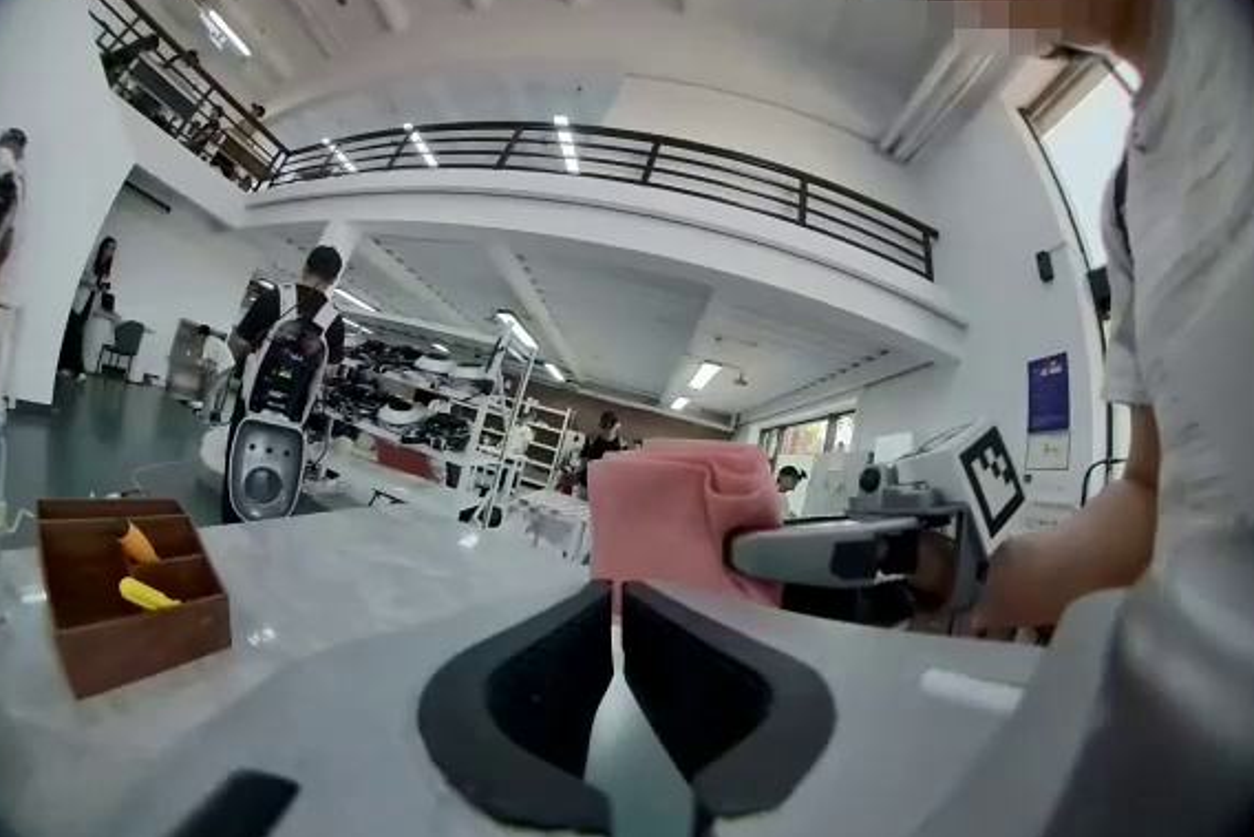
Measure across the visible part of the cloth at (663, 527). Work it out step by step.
True size ~ 10.6 cm
Endpoints: (591, 530), (780, 523)
Size in pixels = sqrt((780 - 591)**2 + (530 - 523)**2) = 189 px
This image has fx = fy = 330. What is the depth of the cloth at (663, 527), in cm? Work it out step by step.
Depth = focal length * true size / size in pixels = 330 * 10.6 / 189 = 18.5 cm
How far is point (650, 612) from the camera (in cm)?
8.6
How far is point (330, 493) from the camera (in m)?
2.438
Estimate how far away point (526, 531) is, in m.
2.787
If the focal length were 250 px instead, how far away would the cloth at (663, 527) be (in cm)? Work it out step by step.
Depth = focal length * true size / size in pixels = 250 * 10.6 / 189 = 14.0 cm
